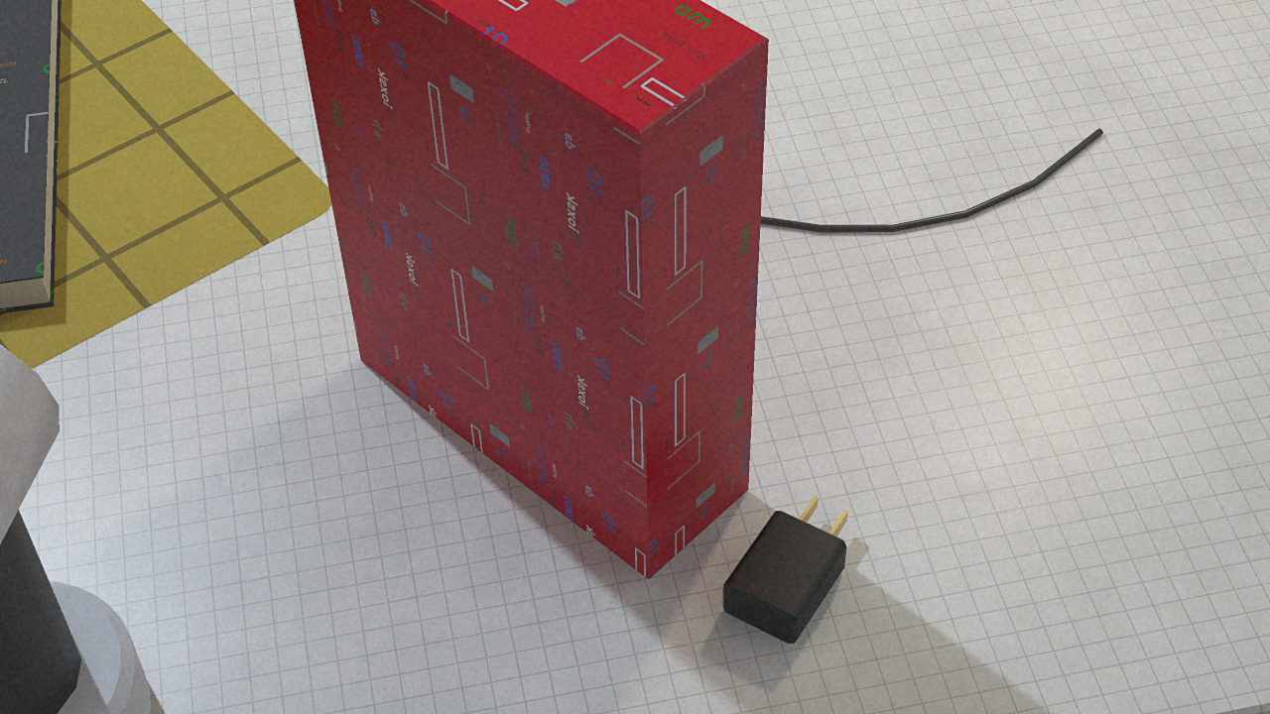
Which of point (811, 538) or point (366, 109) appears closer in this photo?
point (366, 109)

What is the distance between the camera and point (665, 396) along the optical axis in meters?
0.66

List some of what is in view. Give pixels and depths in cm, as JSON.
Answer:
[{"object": "plug", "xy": [786, 574], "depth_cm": 71.2}]

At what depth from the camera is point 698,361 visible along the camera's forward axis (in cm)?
66.8

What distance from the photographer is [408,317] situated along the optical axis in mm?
749

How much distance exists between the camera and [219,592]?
733mm

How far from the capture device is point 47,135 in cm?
87.2

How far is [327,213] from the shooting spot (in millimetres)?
863

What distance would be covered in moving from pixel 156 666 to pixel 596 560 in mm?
165

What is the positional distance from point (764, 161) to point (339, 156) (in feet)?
0.78

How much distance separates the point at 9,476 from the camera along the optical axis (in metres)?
0.58

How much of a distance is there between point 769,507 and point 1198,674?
16.8 centimetres

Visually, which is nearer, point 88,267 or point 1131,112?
point 88,267

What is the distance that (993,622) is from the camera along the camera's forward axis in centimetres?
71.9

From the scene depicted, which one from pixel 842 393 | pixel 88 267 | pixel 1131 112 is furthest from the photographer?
pixel 1131 112

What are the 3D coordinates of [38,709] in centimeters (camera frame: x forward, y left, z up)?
(65.2, 19.8, -11.7)

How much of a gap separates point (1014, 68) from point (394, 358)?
335 millimetres

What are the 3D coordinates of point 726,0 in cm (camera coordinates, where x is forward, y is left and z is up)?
(95.5, -4.5, 17.3)
